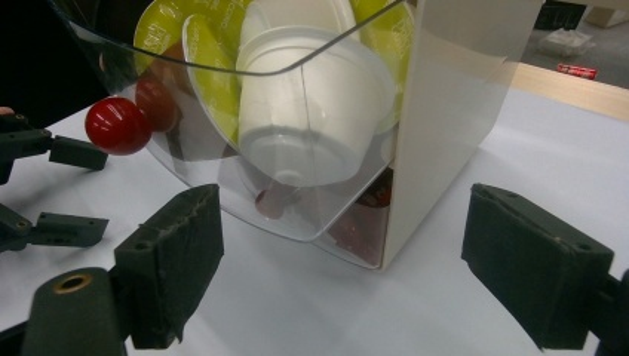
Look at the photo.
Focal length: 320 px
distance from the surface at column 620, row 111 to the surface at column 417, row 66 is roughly 13.7 inches
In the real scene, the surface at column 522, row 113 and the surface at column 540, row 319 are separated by 10.9 inches, point to point.
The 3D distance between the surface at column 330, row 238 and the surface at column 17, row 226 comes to 7.5 inches.
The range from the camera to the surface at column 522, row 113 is 11.4 inches.
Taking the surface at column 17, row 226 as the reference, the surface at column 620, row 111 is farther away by 4.6 inches.
